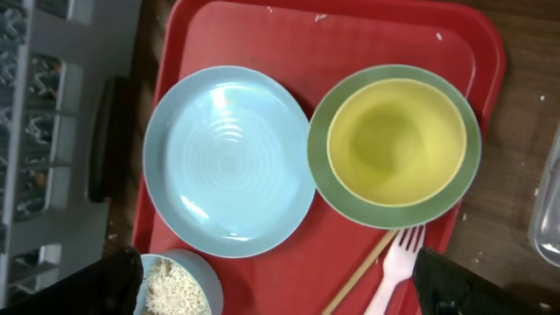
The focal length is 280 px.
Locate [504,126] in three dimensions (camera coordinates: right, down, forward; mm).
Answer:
(183, -24, 226)

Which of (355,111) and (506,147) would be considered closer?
(355,111)

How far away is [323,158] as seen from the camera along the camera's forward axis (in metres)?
0.220

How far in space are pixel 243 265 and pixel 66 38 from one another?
27.4 cm

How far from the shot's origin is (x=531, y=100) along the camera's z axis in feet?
0.722

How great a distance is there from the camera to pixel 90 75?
285mm

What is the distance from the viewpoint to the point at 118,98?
0.332 metres

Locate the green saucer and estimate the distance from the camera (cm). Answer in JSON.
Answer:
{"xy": [395, 217], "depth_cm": 21.3}

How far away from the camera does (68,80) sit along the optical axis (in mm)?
268

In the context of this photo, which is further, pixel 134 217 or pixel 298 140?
pixel 134 217

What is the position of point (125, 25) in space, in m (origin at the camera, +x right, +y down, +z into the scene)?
(-0.164, -0.142, 0.304)

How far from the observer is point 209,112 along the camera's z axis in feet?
0.965

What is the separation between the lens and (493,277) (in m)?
0.236

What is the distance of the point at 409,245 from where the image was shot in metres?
0.243

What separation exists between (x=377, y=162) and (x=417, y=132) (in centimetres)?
4.0

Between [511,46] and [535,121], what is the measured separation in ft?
0.201

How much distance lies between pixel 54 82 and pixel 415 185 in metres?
0.319

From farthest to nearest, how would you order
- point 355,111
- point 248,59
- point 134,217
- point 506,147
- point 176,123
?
point 134,217
point 176,123
point 248,59
point 506,147
point 355,111
